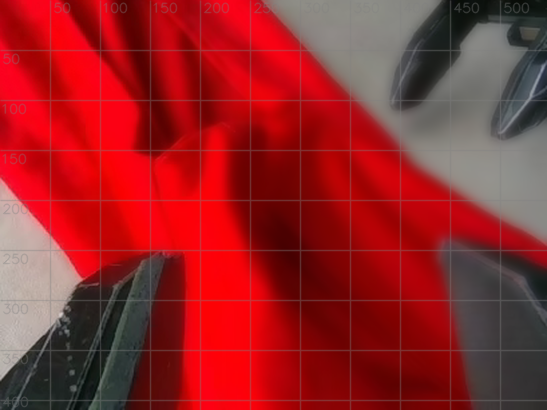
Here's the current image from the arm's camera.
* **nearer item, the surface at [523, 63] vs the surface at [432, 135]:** the surface at [523, 63]
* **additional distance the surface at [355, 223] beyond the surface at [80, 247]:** 1.9 inches
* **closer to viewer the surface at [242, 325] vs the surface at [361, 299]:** the surface at [242, 325]
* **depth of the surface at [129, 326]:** 2.7 inches
